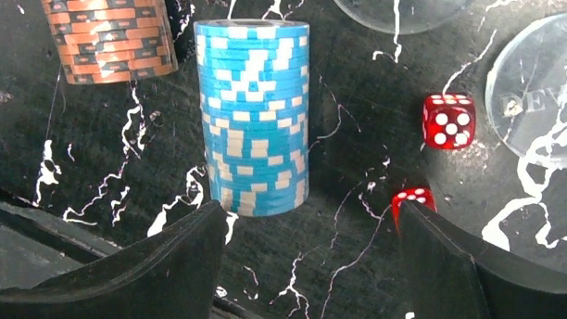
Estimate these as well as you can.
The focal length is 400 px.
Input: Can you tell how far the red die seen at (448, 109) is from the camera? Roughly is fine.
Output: roughly 15 cm
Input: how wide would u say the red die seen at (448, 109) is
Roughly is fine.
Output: roughly 2 cm
